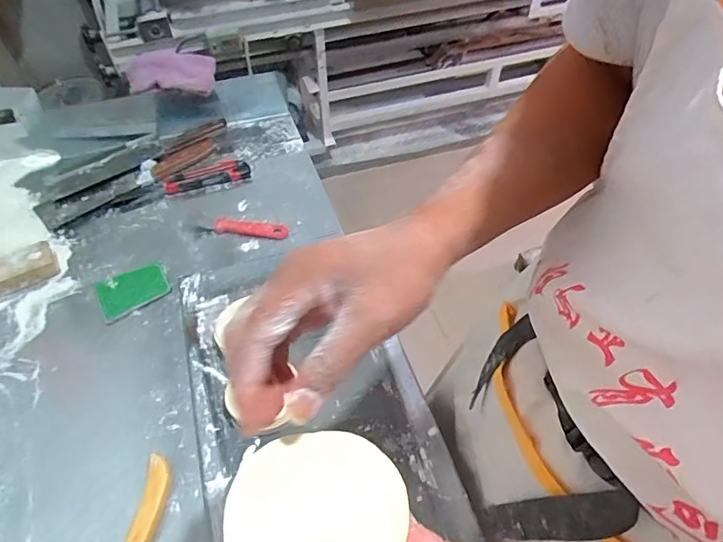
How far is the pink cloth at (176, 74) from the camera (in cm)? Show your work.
Endpoints: (126, 70), (215, 71)
Actual size ≈ 16.0 cm
Apparent size = sqrt((215 - 126)^2 + (71 - 70)^2) = 89 px
Focal length ≈ 490 px
Depth = focal length * actual size / apparent size = 490 * 16.0 / 89 = 88.1 cm
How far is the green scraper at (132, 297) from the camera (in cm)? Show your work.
Endpoints: (99, 303), (166, 277)
Actual size ≈ 10.6 cm
Apparent size = sqrt((166 - 99)^2 + (303 - 277)^2) = 72 px
Depth = focal length * actual size / apparent size = 490 * 10.6 / 72 = 72.1 cm
